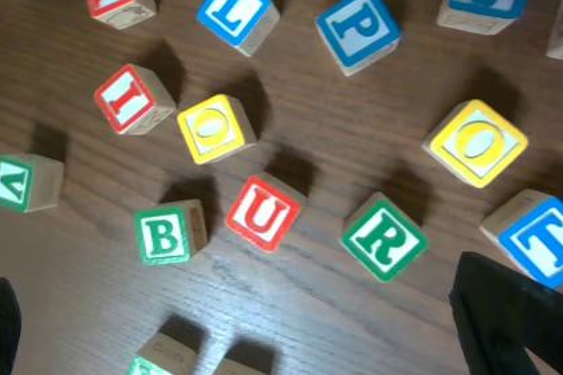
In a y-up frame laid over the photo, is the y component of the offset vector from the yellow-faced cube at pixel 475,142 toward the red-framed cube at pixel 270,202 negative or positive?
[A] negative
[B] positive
[A]

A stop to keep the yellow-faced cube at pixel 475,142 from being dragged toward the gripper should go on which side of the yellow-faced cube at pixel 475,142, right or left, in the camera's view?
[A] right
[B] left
[B]

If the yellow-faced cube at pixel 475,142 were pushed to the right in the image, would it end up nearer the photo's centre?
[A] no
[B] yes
[A]

